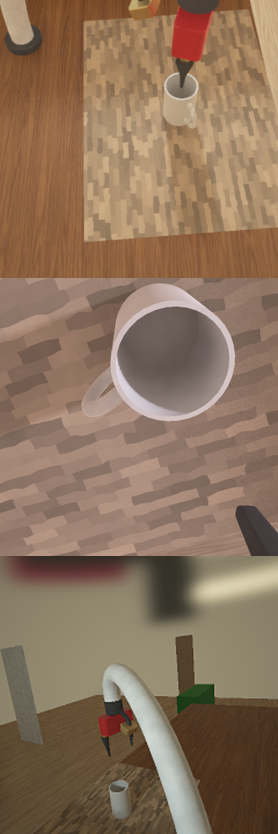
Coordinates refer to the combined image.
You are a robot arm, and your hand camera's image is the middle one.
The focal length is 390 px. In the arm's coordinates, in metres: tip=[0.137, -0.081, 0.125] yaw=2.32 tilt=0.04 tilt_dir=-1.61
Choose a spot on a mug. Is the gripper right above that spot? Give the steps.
Mug: at (164, 357)
Spot straight below the gripper: (110, 344)
Offset right in the picture ≈ 0.043 m
Offset up in the picture ≈ -0.010 m
Picture right, in the arm's axes = (cos(yaw), sin(yaw)) = (cos(2.32), sin(2.32)) = (-0.681, 0.732)
Picture up, in the arm's axes = (-sin(yaw), cos(yaw)) = (-0.732, -0.681)
Move = offset right × picture right + offset up × picture up = 0.043 × (-0.681, 0.732) + (-0.010) × (-0.732, -0.681) = (-0.022, 0.038) m
Target = tip + move = (0.137, -0.081) + (-0.022, 0.038) = (0.115, -0.043) m
Length of the move = √((-0.022)² + 0.038²) = 0.044 m
Lined up (within 0.02 m)? 0.044 ≥ 0.02, so no
